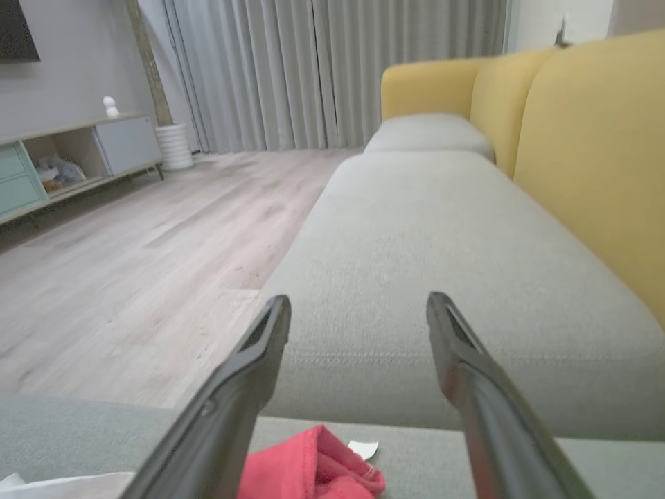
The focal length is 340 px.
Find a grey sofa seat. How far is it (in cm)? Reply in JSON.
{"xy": [422, 226], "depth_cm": 63.6}
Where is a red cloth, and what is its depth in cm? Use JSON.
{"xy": [308, 468], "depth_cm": 17.0}
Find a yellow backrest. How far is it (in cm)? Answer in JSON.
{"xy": [656, 160], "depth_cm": 48.9}
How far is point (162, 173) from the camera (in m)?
2.858
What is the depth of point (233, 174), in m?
2.670
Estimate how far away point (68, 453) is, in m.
0.273
